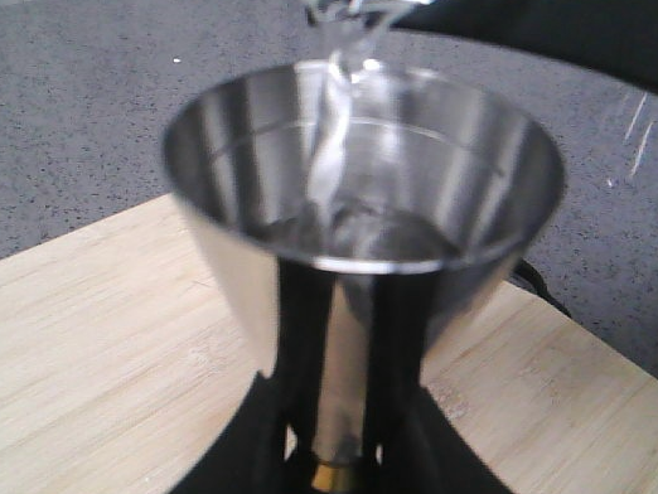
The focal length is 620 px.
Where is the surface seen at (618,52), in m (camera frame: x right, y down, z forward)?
(0.037, -0.025, 0.080)

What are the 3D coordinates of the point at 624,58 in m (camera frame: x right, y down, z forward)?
(0.038, -0.024, 0.080)

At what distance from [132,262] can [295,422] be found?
231mm

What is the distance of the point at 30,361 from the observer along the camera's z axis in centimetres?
26.0

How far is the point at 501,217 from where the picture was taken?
0.104 m

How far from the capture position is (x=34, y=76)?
460 millimetres

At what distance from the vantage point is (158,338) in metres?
0.272

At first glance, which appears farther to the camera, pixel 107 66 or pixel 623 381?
pixel 107 66

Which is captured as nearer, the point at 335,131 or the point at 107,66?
the point at 335,131

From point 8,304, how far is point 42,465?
84 millimetres

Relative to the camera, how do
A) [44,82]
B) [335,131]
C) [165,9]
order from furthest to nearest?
[165,9] > [44,82] > [335,131]

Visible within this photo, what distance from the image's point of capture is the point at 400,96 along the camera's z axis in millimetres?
107

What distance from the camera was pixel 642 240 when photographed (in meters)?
0.373

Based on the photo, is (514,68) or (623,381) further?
(514,68)

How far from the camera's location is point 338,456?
9.0 centimetres

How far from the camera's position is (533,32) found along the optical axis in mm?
81

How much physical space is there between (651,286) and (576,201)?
0.077 meters

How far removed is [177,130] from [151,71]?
421mm

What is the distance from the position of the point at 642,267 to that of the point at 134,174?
0.305m

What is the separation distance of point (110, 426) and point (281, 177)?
0.172 m

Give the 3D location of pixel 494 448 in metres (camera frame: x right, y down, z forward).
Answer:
(0.065, 0.079, 0.244)

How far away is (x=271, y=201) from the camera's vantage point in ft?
0.360

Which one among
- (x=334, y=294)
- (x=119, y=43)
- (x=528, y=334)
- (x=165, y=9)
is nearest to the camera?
(x=334, y=294)
